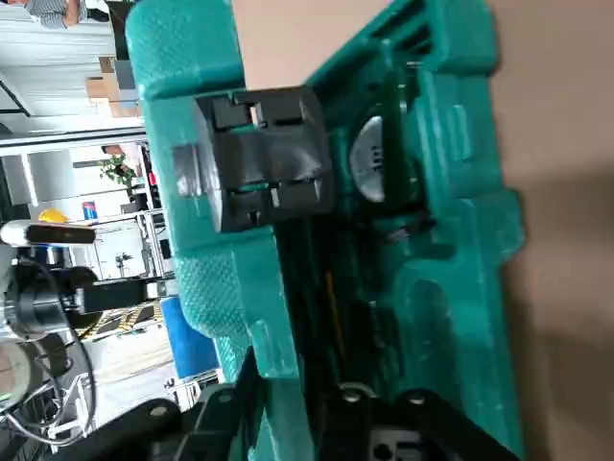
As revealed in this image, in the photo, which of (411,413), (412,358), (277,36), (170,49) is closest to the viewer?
(411,413)

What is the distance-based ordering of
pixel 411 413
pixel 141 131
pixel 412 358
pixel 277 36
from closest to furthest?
pixel 411 413, pixel 412 358, pixel 277 36, pixel 141 131

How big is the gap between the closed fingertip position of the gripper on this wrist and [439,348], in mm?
74

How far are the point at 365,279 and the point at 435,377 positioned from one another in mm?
66

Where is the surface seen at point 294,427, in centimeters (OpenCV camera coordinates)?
(-0.5, 6.7, 12.6)

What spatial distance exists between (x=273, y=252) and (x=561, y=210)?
0.379ft

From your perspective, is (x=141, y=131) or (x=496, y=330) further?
(x=141, y=131)

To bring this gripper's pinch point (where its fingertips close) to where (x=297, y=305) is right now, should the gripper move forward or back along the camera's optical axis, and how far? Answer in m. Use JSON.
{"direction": "forward", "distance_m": 0.019}

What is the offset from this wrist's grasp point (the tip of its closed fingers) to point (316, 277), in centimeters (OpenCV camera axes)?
(1.3, -2.7, 7.7)

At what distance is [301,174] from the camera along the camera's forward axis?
111mm

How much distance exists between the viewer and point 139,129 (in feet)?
4.188

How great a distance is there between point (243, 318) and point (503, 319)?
10.5 cm

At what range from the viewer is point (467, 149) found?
14.7cm

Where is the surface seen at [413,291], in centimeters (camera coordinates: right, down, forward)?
(5.0, 2.8, 17.8)

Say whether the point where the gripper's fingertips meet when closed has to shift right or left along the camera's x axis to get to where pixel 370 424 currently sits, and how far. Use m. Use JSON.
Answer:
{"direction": "right", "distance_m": 0.025}

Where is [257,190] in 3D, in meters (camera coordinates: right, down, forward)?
(-0.015, -0.012, 0.108)

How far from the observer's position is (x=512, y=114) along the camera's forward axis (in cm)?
15.7

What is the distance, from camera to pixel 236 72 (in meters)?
0.125

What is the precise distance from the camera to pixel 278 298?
125 millimetres

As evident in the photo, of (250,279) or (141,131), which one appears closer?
(250,279)

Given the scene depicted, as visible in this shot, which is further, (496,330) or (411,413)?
(496,330)

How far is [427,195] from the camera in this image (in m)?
0.161

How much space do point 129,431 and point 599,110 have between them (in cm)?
17.8

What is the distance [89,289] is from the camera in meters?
0.472

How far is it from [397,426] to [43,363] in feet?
2.059

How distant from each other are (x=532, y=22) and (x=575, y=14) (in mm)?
15

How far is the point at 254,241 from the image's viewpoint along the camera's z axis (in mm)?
125
